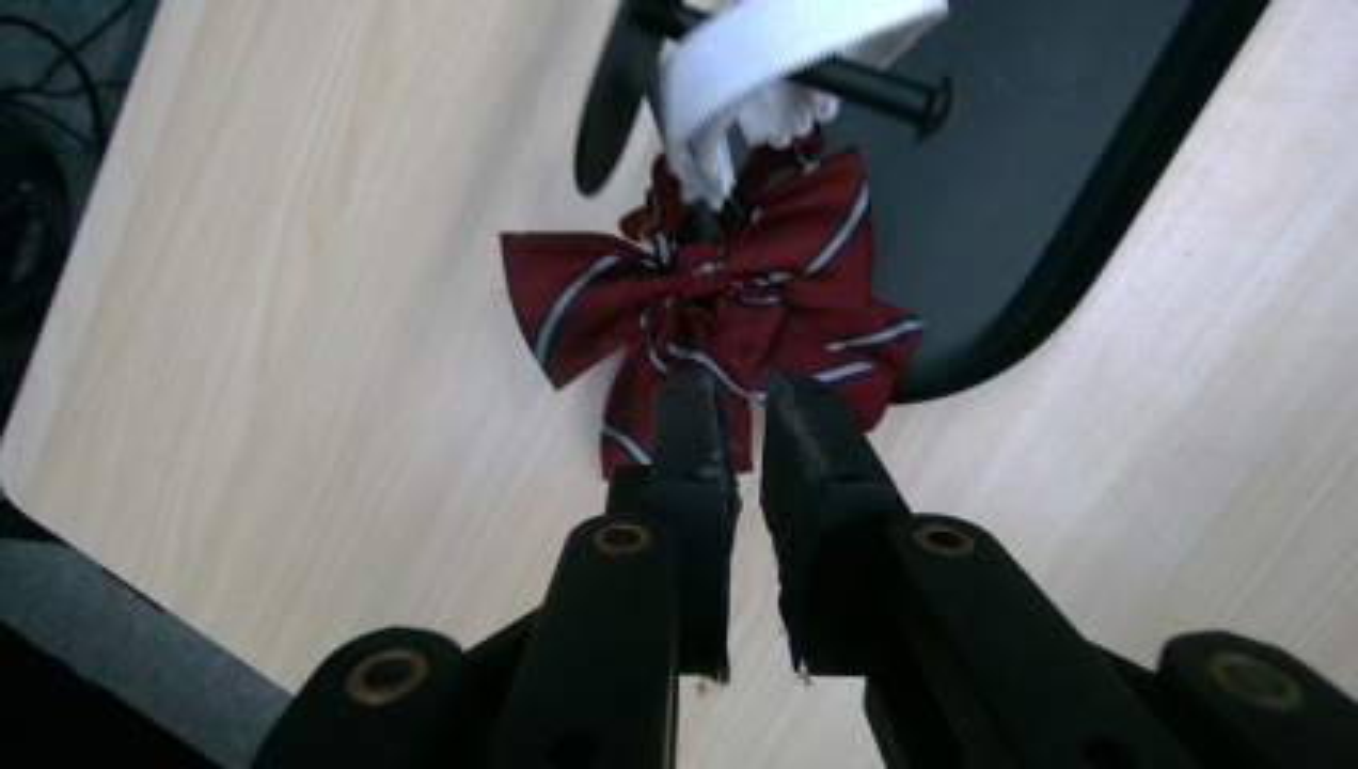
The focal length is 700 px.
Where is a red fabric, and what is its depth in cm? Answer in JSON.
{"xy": [747, 302], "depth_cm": 25.0}
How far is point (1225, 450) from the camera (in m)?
0.26
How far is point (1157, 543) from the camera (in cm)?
26.8
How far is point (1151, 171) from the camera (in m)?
0.24
